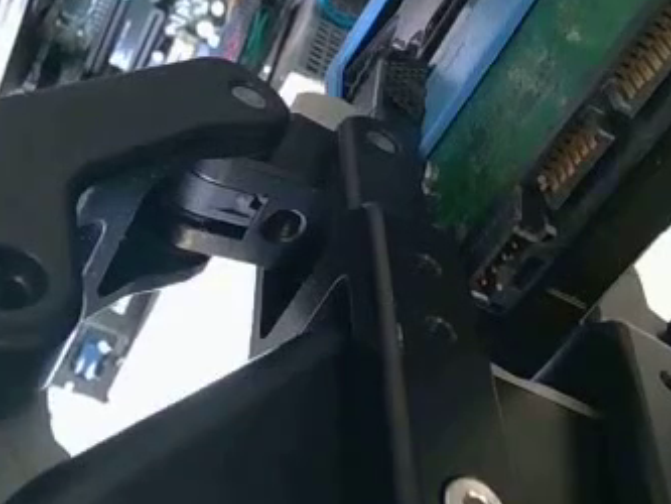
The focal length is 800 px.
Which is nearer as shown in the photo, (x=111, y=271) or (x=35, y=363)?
(x=35, y=363)

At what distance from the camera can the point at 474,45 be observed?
127 millimetres

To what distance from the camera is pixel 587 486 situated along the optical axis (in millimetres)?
84

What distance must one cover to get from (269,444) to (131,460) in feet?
0.039

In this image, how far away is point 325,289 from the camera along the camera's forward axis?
0.096 m

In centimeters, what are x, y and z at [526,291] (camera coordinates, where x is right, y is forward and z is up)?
(2.6, 10.9, -0.5)

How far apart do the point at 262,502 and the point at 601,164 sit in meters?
0.058

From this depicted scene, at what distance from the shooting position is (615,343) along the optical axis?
0.323 ft

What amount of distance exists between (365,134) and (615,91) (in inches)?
1.43

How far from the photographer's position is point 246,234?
0.358 feet

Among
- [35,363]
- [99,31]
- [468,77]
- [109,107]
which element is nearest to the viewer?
[35,363]

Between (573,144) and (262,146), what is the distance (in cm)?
4.1

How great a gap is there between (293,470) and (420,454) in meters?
0.011

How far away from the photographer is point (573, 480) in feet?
0.274

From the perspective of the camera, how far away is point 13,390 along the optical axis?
0.225 feet

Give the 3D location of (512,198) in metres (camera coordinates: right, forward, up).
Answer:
(0.024, 0.106, 0.007)

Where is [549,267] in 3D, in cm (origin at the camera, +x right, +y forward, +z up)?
(2.9, 10.6, -0.2)

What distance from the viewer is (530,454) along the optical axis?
0.275 ft

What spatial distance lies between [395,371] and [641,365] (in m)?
0.036

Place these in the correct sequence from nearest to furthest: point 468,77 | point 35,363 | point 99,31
point 35,363
point 468,77
point 99,31

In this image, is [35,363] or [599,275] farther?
[599,275]

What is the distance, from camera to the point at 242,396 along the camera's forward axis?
2.96 inches

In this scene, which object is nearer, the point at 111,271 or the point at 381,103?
the point at 111,271
